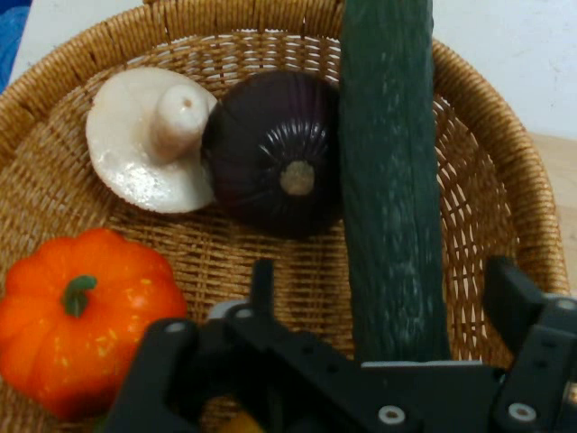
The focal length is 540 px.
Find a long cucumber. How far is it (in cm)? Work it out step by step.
Pixel: (390, 180)
Opposite edges: (342, 182), (436, 177)
Span in the image = √((436 − 342)² + (182 − 177)²) = 94 px
True span ≈ 3.7 cm
Depth = focal length × true span / span in the image = 540 × 3.7 / 94 = 21.3 cm
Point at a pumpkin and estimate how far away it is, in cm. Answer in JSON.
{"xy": [77, 321], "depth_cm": 22.9}
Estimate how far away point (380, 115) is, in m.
0.216
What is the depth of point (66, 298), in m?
0.224
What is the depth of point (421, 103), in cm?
21.9
